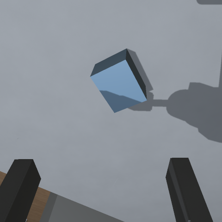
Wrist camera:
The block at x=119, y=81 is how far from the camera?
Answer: Approx. 21.5 centimeters.
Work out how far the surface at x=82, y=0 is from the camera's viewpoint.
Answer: Approx. 20.2 centimeters.
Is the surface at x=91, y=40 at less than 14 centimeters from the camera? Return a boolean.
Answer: False
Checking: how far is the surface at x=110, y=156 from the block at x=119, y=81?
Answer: Approx. 18.1 centimeters.
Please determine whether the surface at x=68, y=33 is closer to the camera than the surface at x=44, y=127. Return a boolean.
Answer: True
